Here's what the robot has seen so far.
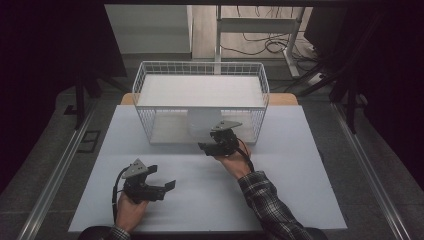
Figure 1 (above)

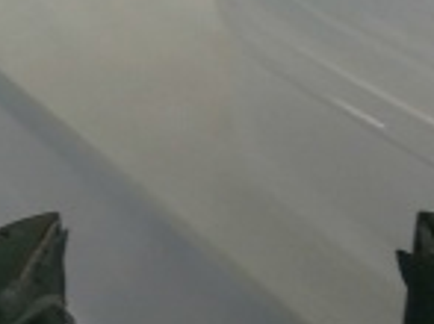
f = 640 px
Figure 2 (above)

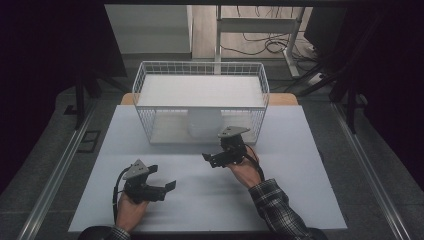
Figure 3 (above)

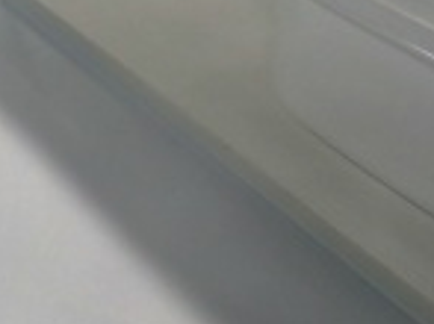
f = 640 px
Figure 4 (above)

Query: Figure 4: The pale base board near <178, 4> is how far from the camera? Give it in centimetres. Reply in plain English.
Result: The picture puts the pale base board near <178, 4> at a depth of 27 centimeters.
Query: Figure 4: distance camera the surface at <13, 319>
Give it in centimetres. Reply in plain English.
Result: The camera is separated from the surface at <13, 319> by 19 centimeters.
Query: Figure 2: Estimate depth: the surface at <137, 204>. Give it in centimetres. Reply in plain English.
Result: Measured from the camera, the surface at <137, 204> is 21 centimeters away.
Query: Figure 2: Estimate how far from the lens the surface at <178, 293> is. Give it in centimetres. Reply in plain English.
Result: The surface at <178, 293> lies at roughly 19 centimeters from the camera.
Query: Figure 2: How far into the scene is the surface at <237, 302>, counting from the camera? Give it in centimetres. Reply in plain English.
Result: The camera's distance to the surface at <237, 302> comes out to 18 centimeters.
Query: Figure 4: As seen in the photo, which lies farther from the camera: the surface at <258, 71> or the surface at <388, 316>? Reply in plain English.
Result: As for the surface at <258, 71> and the surface at <388, 316>, the farther away is the surface at <258, 71>.
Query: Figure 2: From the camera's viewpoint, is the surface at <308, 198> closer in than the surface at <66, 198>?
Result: yes
